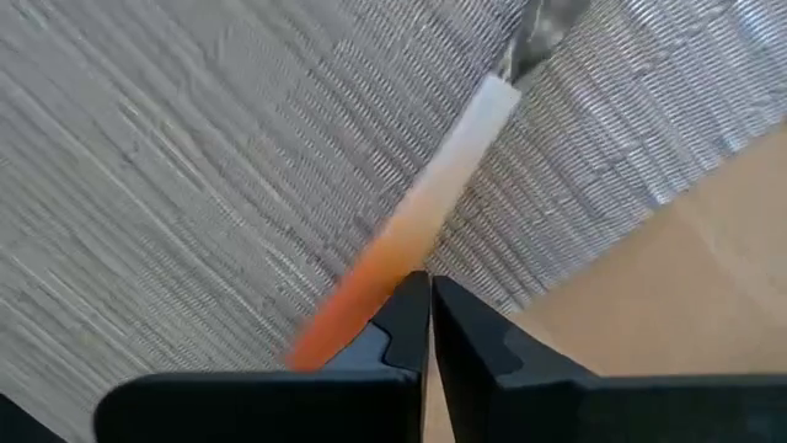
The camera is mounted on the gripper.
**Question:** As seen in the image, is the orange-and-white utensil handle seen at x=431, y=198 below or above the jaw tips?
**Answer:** In the image, the orange-and-white utensil handle seen at x=431, y=198 is above the jaw tips.

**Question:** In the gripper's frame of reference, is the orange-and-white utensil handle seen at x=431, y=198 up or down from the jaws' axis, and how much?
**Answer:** Move the gripper 2.4 cm up.

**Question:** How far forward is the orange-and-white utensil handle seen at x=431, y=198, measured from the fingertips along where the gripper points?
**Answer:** Close to 0.6 cm.

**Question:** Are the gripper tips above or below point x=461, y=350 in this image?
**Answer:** In the image, the gripper tips are above point x=461, y=350.

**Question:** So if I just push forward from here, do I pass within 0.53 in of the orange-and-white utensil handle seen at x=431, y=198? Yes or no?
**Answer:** No.

